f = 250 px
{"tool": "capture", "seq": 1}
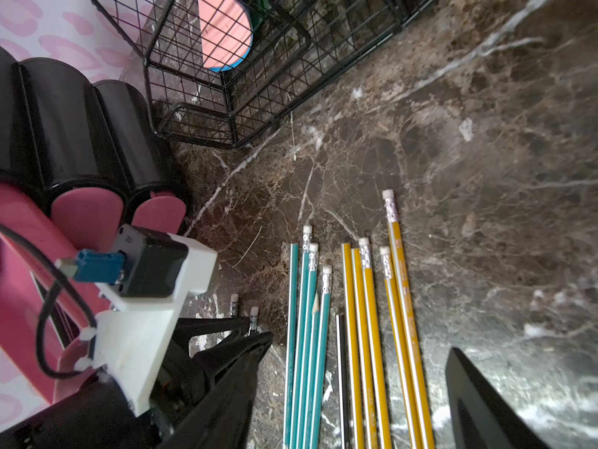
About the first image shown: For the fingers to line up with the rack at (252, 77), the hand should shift 8.6 cm left.
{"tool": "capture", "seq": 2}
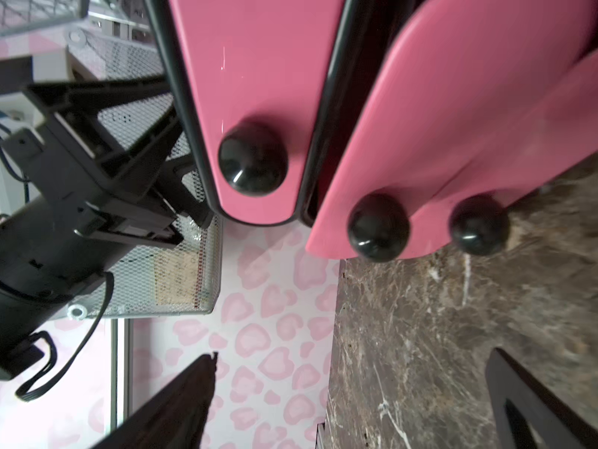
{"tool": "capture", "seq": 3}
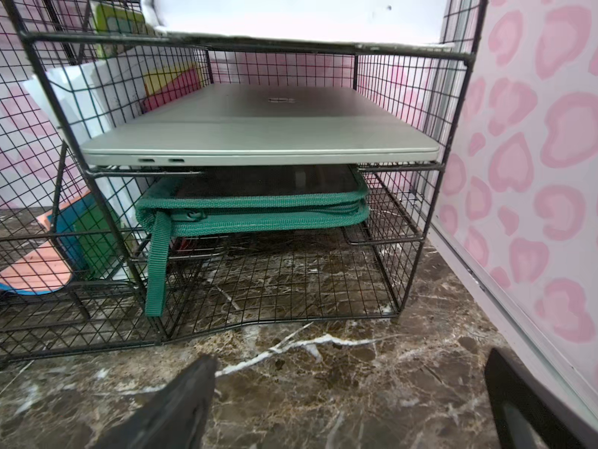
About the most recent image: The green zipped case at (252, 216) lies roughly 14.3 cm from the fingertips.
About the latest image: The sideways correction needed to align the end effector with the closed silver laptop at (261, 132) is 5.7 cm left.
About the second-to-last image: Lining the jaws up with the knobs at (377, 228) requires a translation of 1.2 cm right and 3.8 cm up.
